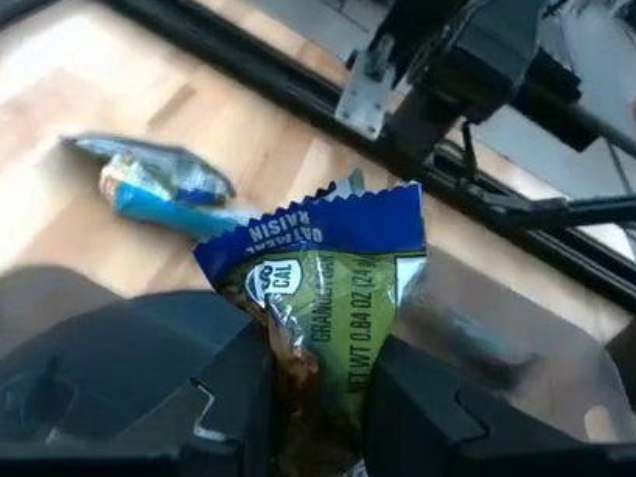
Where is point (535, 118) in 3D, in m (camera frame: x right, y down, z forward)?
(0.326, -0.181, 0.802)

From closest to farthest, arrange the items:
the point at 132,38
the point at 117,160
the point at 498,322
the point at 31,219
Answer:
the point at 31,219
the point at 117,160
the point at 498,322
the point at 132,38

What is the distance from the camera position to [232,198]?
369 mm

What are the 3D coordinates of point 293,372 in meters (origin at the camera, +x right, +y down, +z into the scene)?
(-0.004, 0.022, 0.084)

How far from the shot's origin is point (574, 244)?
607 mm

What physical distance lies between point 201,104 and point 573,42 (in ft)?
2.42

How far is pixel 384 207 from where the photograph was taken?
0.287ft

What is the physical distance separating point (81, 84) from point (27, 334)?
25.5 cm

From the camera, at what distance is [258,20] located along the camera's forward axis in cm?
59.0

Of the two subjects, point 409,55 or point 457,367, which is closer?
point 457,367

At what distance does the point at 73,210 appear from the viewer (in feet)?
1.03

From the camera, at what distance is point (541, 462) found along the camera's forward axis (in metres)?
0.04

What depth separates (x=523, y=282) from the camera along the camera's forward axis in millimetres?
522

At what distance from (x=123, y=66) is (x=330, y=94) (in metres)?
0.22

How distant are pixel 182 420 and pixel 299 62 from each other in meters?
0.54

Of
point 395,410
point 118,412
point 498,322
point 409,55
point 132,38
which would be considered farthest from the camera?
point 409,55

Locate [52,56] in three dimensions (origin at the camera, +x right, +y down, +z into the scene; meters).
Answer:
(-0.218, -0.150, 0.394)

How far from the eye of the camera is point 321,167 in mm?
479

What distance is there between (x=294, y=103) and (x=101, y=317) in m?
0.34

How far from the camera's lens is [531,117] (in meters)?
0.80

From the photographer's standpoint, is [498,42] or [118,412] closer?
[118,412]

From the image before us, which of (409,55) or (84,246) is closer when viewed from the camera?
(84,246)

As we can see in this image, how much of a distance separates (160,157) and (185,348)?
166 millimetres
